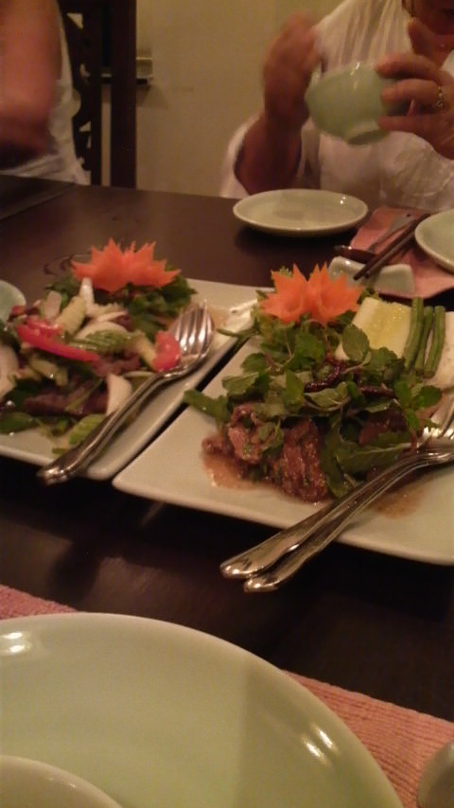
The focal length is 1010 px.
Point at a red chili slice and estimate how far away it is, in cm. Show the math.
Pixel: (54, 345)
Edge pixels: (16, 331), (96, 360)
Size in the image = sqrt((96 - 16)^2 + (360 - 331)^2) = 85 px
Real size ≈ 6.7 cm
Distance = focal length * real size / size in the image = 1010 * 6.7 / 85 = 79.6 cm
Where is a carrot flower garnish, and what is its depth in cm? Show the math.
Pixel: (124, 268)
Edge pixels: (71, 266), (179, 270)
Size in the image = sqrt((179 - 71)^2 + (270 - 266)^2) = 108 px
Real size ≈ 9.9 cm
Distance = focal length * real size / size in the image = 1010 * 9.9 / 108 = 92.6 cm
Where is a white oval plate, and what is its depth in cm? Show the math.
Pixel: (301, 211)
Edge pixels: (234, 211), (366, 212)
Size in the image = sqrt((366 - 234)^2 + (212 - 211)^2) = 132 px
Real size ≈ 16.2 cm
Distance = focal length * real size / size in the image = 1010 * 16.2 / 132 = 124.0 cm
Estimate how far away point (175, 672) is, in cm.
50.1
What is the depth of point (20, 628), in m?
0.511
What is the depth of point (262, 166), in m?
1.511
